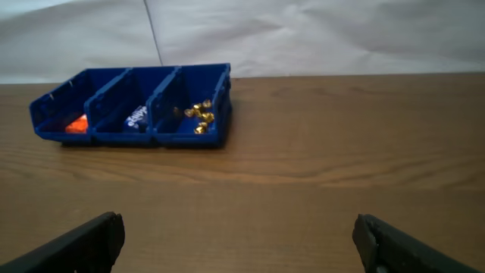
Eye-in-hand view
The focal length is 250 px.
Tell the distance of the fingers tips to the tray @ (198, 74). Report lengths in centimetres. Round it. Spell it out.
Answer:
forty centimetres
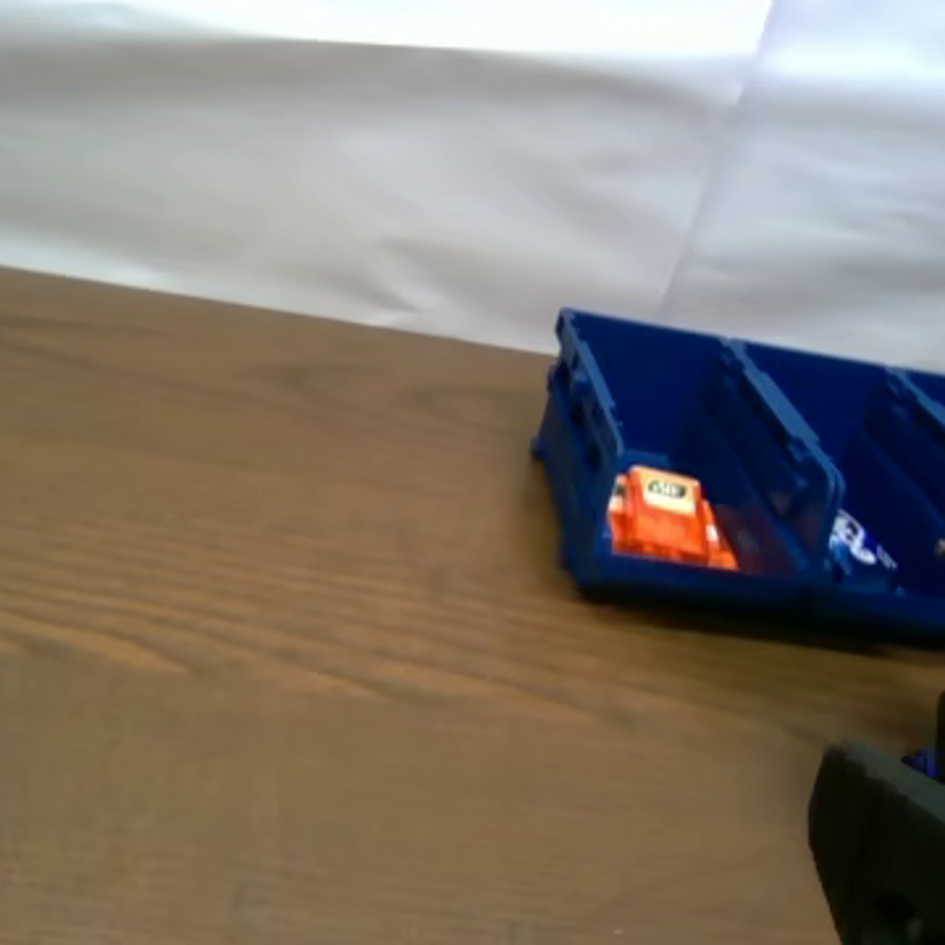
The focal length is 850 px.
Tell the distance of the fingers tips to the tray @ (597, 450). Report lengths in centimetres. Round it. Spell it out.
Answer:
thirty centimetres
